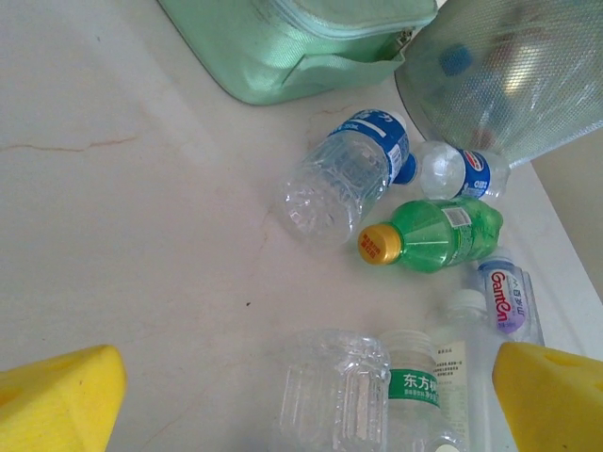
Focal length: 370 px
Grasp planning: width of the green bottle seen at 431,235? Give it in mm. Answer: roughly 58 millimeters
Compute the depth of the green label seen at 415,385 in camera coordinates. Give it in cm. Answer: roughly 22.9 centimeters
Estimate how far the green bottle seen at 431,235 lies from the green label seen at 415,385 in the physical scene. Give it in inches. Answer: roughly 4.3 inches
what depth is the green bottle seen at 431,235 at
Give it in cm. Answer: roughly 28.2 centimeters
